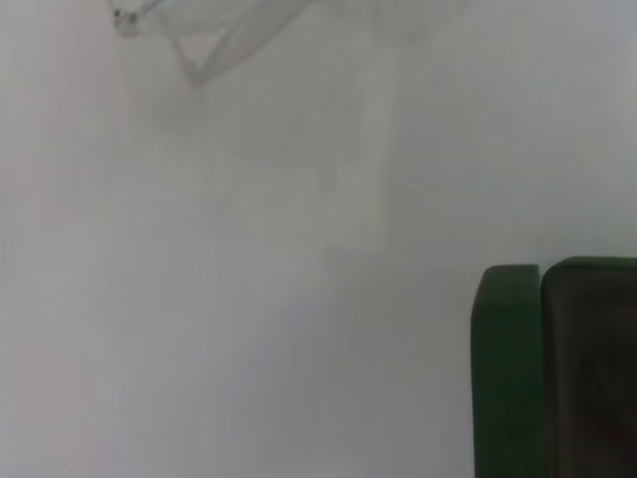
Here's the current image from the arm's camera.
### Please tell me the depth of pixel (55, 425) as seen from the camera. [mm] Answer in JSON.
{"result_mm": 381}

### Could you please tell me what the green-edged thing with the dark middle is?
It looks like a dark container or case with a green rim, though only part of it is in view.

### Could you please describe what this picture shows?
The picture shows a mostly bare whitish surface with soft shadows, a dark green-edged object partly visible at the lower right, and a pale, thin frame-like structure at the top.

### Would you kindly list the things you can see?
I can see a pale, smooth surface, part of a dark object with green edges, and a thin, light-coloured frame-like shape with its faint shadow or reflection.

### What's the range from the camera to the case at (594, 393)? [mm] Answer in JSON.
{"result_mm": 220}

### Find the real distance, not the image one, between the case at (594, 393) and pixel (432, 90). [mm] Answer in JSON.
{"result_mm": 113}

